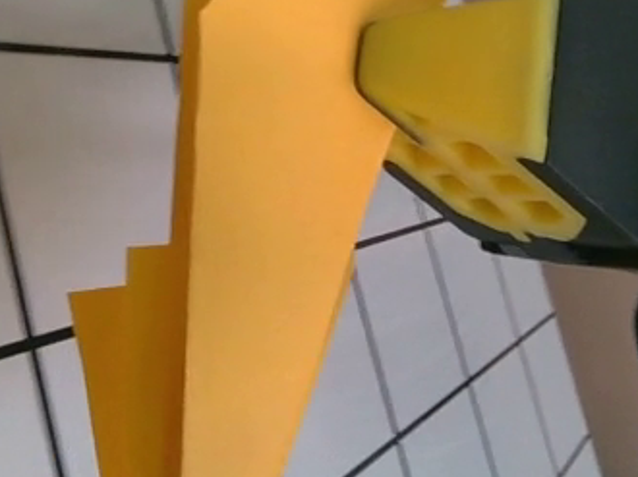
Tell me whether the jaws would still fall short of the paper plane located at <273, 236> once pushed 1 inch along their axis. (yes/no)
Yes.

